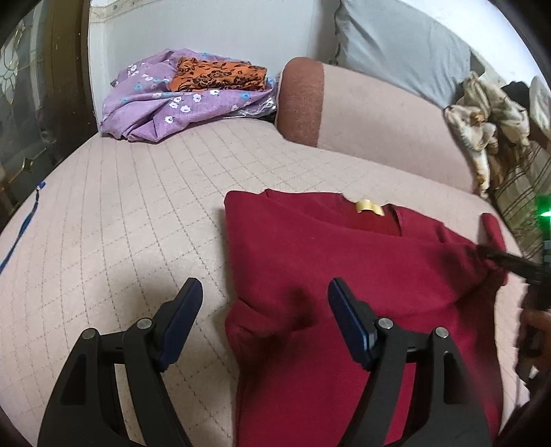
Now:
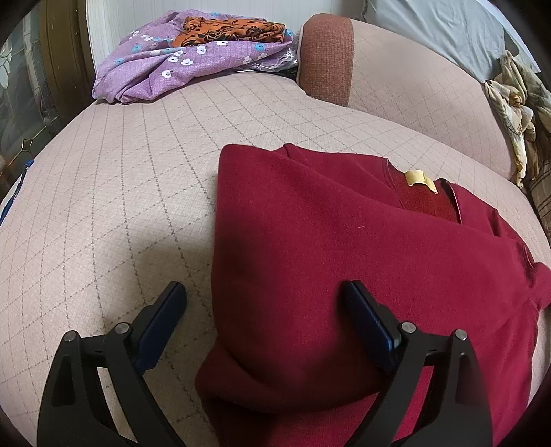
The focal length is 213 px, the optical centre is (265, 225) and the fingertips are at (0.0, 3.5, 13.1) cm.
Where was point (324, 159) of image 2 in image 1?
[293, 198]
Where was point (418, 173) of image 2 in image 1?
[366, 202]
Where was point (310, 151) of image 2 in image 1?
[283, 193]
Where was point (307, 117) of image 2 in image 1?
[282, 162]
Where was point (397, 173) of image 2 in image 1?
[349, 203]
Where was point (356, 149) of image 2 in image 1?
[318, 187]
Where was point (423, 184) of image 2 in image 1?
[369, 210]
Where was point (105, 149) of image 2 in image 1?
[123, 183]
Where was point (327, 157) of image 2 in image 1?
[295, 197]
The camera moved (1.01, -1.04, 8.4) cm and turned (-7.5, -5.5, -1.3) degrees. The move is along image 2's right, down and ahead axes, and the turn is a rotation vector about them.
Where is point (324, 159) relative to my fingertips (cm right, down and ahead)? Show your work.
Same point in image 1: (293, 198)
Lens distortion: too large to triangulate
Estimated depth ≈ 17.1 cm
Right of the camera ≈ 5.0 cm
Down from the camera ≈ -5.6 cm
From the fingertips = (right, down, depth) − fingertips = (5.0, -5.6, 17.1) − (0.0, 3.5, 13.1) = (5.0, -9.1, 4.0) cm
Between the fingers? no
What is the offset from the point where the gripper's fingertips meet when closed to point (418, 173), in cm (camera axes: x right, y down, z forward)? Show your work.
Same point in image 1: (366, 202)
Lens distortion: too large to triangulate
Estimated depth ≈ 18.1 cm
Right of the camera ≈ 16.5 cm
Down from the camera ≈ -5.5 cm
From the fingertips = (right, down, depth) − fingertips = (16.5, -5.5, 18.1) − (0.0, 3.5, 13.1) = (16.5, -9.0, 5.0) cm
Between the fingers? no
